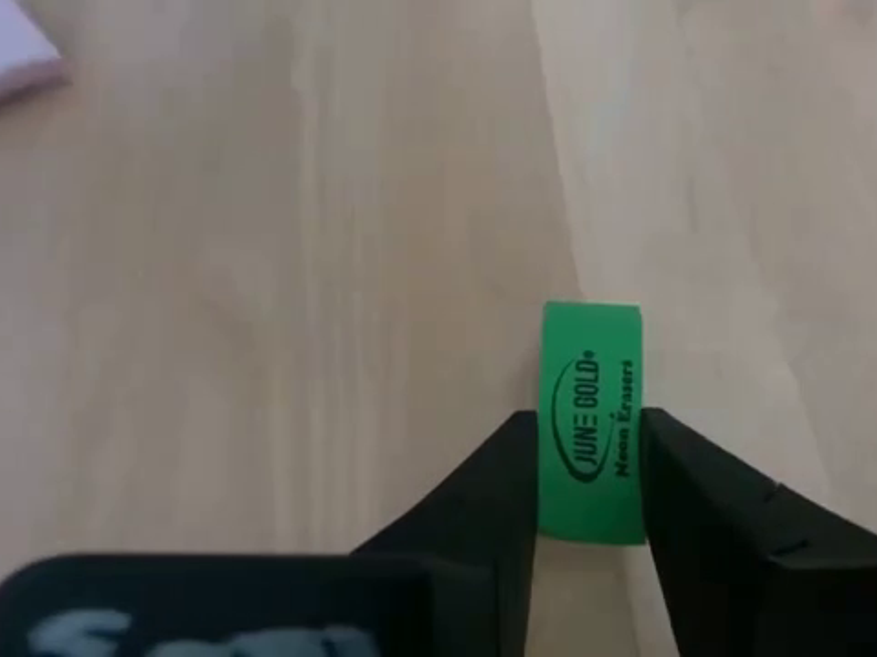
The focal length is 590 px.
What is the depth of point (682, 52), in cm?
18.7
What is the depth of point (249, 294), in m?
0.141
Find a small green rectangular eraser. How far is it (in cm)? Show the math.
Location: (592, 422)
Edges: (591, 303), (591, 542)
Size in the image = 542 - 303 = 239 px
Real size ≈ 4.5 cm
Depth = focal length * real size / size in the image = 590 * 4.5 / 239 = 11.1 cm
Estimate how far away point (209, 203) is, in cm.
15.3
